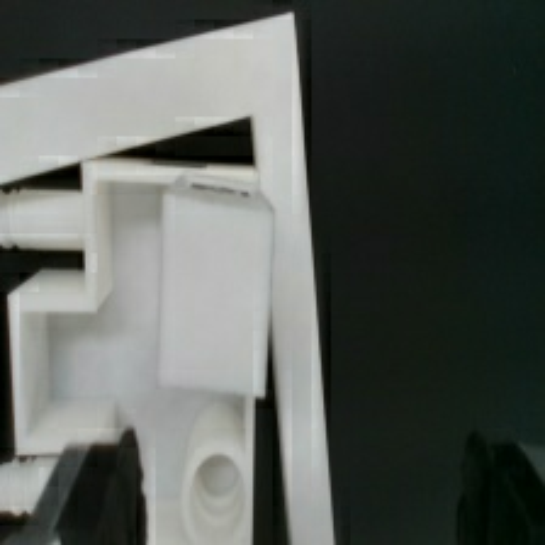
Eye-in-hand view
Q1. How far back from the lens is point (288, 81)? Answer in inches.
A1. 6.5 in

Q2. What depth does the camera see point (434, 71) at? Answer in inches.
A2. 7.8 in

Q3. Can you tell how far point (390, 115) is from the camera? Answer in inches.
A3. 7.8 in

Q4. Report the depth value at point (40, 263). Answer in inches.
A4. 7.2 in

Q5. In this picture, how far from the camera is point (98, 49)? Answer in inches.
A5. 7.0 in

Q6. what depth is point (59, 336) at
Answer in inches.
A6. 7.4 in

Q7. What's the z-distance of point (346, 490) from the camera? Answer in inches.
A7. 8.5 in

